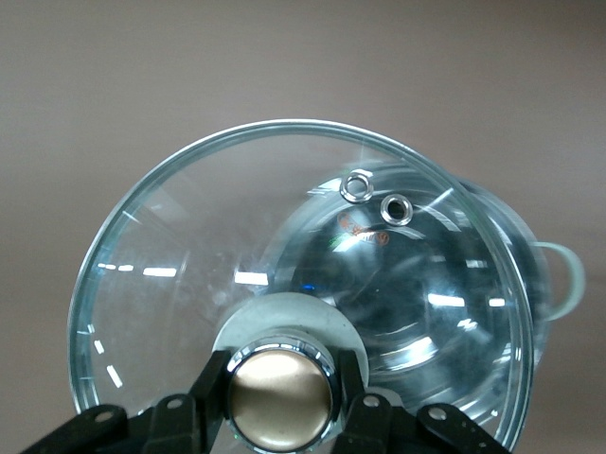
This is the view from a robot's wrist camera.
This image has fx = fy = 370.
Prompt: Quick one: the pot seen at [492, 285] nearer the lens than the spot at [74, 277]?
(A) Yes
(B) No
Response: (A) Yes

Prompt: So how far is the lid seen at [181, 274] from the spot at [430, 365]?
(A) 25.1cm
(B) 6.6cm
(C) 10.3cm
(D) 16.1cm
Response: (D) 16.1cm

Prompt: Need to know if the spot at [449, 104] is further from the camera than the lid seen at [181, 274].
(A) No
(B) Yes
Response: (B) Yes

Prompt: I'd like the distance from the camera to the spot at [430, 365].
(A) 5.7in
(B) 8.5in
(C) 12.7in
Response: (B) 8.5in

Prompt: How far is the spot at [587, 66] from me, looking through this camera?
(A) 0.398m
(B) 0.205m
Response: (A) 0.398m

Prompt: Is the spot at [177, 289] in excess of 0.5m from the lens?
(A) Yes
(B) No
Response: (B) No

